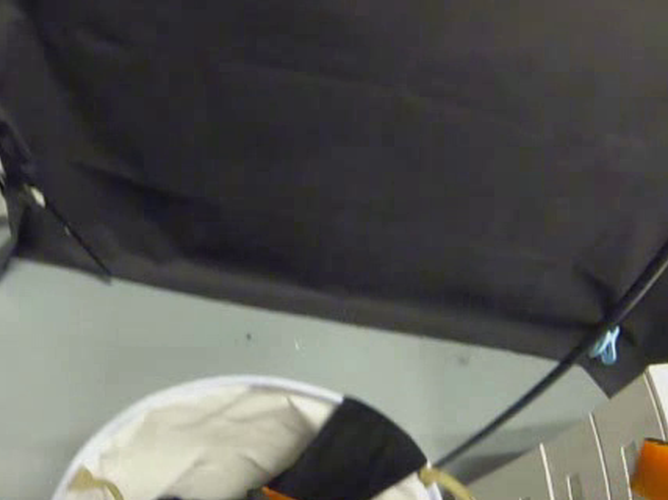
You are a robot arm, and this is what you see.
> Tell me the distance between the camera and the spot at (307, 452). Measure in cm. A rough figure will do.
51 centimetres
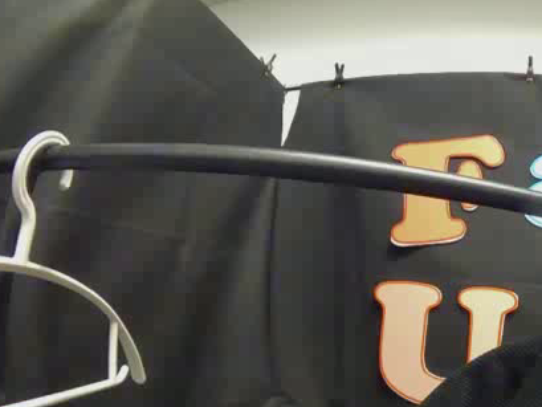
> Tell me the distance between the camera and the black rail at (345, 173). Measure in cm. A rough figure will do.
24 centimetres
